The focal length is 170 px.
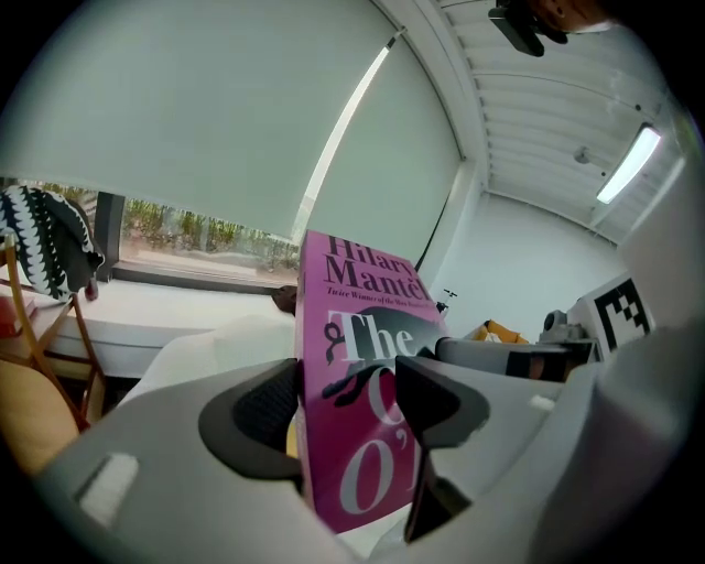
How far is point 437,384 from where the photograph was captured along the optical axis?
0.181 ft

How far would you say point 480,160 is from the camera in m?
1.760

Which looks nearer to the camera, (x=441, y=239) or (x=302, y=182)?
(x=302, y=182)

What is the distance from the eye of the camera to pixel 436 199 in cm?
169.8

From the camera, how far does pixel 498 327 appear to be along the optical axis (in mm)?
2057

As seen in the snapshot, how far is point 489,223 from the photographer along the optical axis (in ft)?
8.142

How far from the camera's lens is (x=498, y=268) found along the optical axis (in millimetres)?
2378

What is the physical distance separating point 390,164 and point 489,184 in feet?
9.837

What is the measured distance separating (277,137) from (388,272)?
0.754 meters

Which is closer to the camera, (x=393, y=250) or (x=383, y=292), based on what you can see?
(x=383, y=292)

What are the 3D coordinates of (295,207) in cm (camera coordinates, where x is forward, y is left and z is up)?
(72.2, 24.3, 33.5)

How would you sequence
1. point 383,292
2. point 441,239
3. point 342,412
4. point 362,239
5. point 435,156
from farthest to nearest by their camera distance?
point 441,239, point 435,156, point 362,239, point 383,292, point 342,412

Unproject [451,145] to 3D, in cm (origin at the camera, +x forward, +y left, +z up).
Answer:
(147.7, -123.5, 159.9)

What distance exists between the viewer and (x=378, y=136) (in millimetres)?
810

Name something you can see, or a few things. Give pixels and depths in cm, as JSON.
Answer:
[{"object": "book", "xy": [362, 321], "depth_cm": 11.1}]

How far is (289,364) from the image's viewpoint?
0.079m

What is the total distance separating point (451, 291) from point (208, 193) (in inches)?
132.69

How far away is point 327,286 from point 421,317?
83 mm
